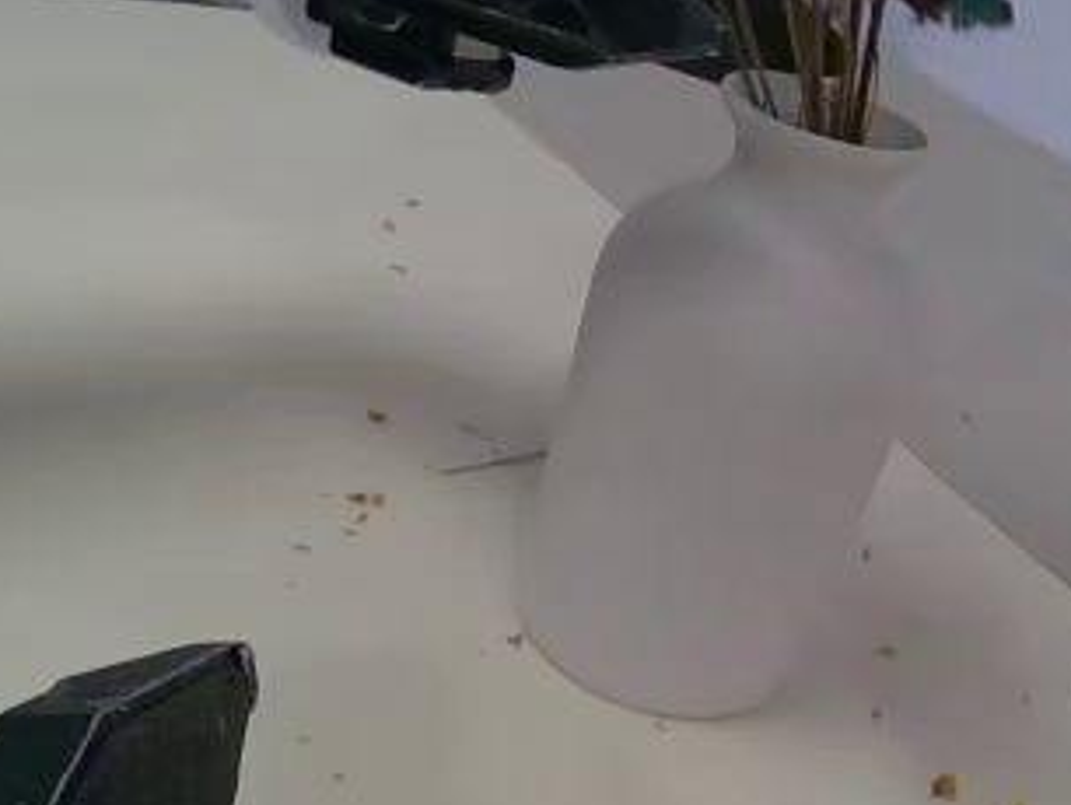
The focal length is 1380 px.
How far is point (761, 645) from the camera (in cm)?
32.6
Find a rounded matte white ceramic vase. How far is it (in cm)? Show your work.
Location: (719, 414)
Opposite edges: (576, 347), (888, 451)
Size in pixels = sqrt((888 - 576)^2 + (451 - 347)^2) = 329 px
Actual size ≈ 7.4 cm
Depth = focal length * actual size / size in pixels = 1380 * 7.4 / 329 = 31.0 cm
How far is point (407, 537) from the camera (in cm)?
37.5
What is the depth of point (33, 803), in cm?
6.9
